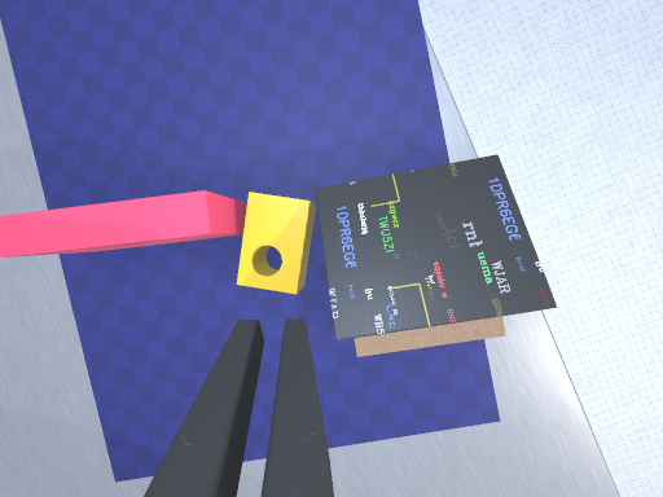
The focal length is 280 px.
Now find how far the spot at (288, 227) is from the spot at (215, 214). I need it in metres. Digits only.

0.04

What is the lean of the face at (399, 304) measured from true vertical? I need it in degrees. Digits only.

69

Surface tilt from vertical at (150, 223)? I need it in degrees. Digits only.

90

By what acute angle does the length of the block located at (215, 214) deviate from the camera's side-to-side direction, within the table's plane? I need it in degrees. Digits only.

6

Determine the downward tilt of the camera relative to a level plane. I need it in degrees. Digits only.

85

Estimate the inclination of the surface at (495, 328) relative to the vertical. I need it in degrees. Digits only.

90

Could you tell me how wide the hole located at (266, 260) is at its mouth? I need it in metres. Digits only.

0.02

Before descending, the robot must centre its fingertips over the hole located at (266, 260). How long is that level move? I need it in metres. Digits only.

0.03

